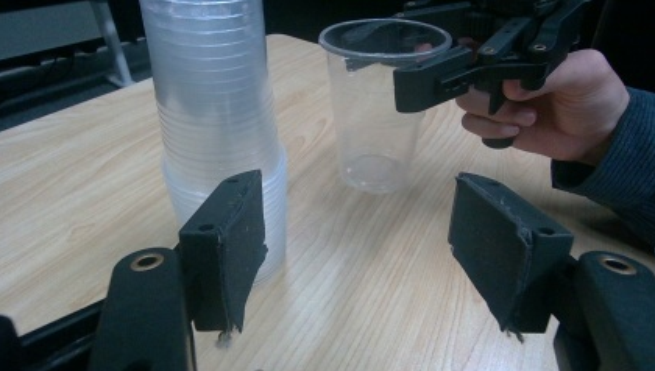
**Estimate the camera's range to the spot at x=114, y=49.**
149 cm.

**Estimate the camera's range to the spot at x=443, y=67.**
16 cm.

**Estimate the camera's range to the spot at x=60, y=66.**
172 cm.

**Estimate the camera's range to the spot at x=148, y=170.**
32 cm.

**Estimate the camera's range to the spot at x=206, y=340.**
21 cm.

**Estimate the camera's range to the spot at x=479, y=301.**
24 cm.

